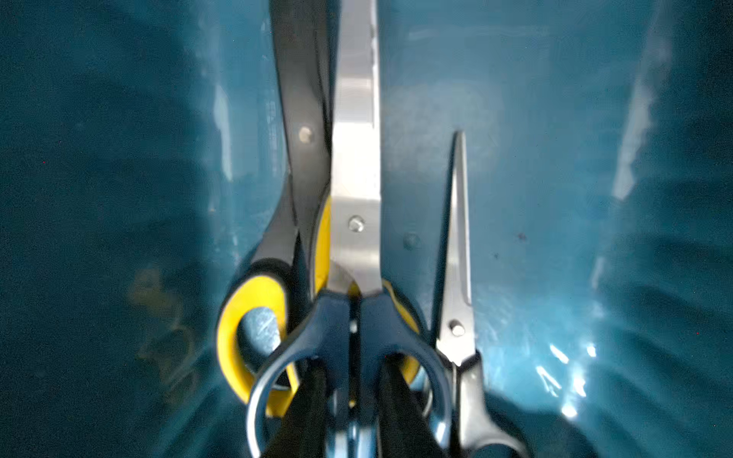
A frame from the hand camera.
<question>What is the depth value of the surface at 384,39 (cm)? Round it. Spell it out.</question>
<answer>Eight centimetres</answer>
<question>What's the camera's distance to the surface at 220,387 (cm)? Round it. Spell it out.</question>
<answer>Ten centimetres</answer>
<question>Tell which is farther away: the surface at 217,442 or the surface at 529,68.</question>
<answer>The surface at 217,442</answer>
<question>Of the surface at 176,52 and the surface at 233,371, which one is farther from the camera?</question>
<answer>The surface at 233,371</answer>
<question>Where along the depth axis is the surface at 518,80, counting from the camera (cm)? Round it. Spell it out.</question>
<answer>Eight centimetres</answer>
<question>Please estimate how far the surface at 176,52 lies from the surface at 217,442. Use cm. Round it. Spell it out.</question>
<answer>Twelve centimetres</answer>
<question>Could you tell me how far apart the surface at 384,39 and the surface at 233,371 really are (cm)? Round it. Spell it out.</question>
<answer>Twelve centimetres</answer>
